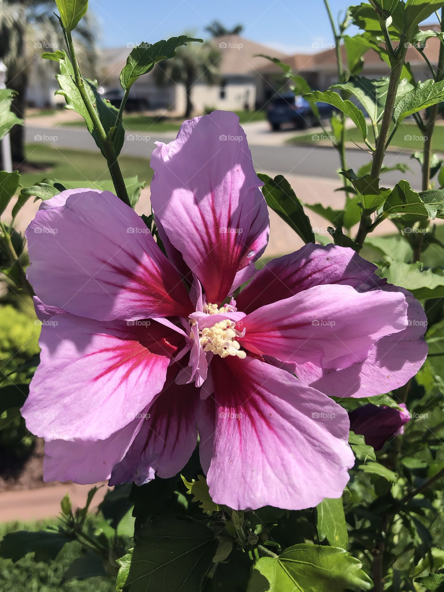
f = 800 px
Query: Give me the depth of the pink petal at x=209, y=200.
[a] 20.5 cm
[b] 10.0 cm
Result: a
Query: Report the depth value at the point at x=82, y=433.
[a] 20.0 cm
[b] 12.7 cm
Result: a
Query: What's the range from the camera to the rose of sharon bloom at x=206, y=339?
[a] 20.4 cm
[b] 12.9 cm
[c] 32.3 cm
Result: a
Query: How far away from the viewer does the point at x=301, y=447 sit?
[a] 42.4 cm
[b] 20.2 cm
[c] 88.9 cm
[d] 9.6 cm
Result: b
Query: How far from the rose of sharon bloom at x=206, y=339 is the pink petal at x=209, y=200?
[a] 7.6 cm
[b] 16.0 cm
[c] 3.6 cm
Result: c
